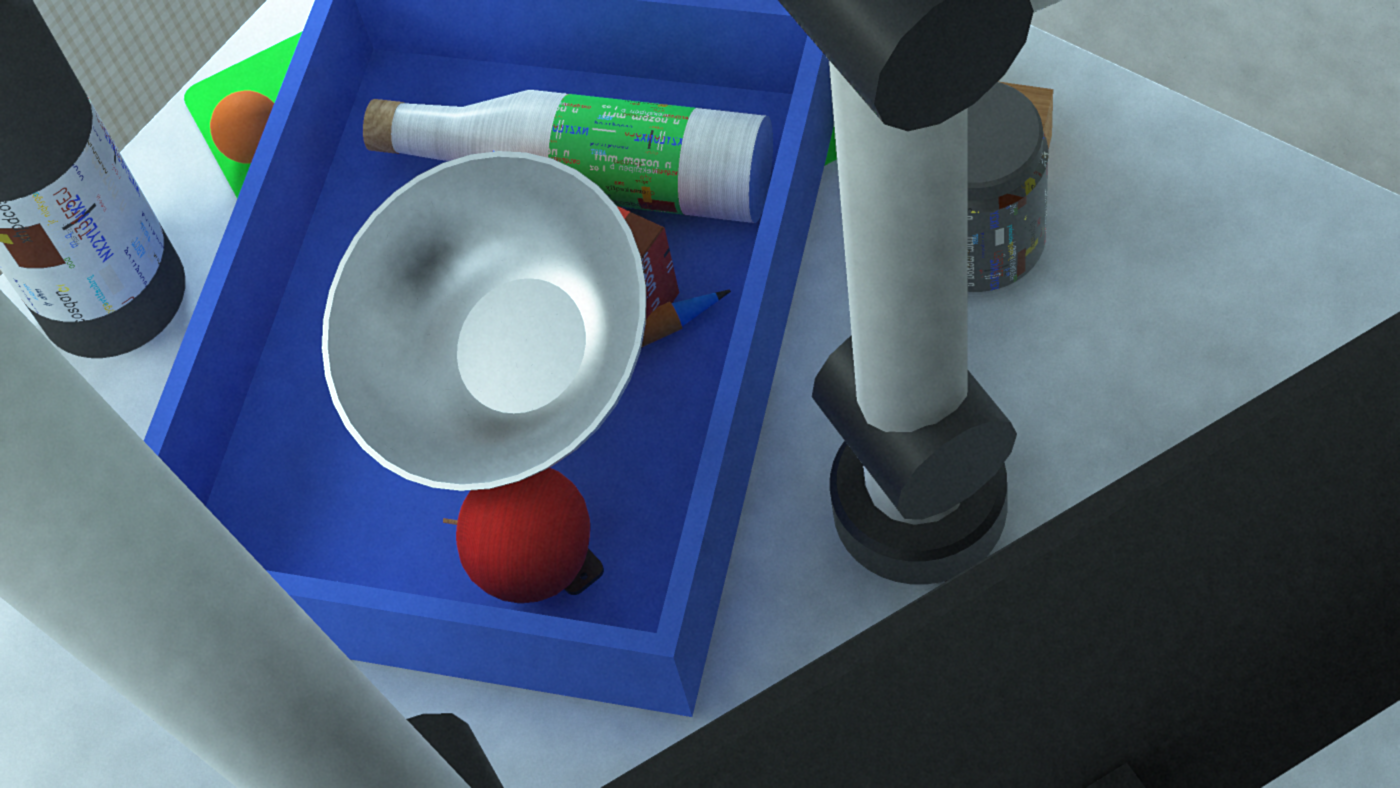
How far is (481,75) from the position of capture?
4.427 ft

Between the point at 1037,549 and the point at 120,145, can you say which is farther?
the point at 120,145

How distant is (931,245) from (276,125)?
479 mm

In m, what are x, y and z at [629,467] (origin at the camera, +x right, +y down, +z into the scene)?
(-0.038, 0.039, 1.202)

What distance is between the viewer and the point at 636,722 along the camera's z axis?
1133 millimetres

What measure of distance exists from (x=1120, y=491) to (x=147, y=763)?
685 millimetres

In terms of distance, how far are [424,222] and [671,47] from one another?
213mm

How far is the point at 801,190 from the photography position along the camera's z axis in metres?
1.229

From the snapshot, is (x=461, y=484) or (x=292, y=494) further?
(x=292, y=494)

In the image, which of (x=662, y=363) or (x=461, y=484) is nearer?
(x=461, y=484)

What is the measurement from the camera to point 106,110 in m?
1.813

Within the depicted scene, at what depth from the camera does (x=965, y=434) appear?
104.6cm

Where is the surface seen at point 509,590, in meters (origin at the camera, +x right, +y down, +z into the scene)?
(-0.095, 0.098, 1.123)

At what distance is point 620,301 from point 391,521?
18.0 cm

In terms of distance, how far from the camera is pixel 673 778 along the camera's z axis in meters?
0.598

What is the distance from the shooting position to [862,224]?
0.919 m

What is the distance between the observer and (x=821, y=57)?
1.235 metres
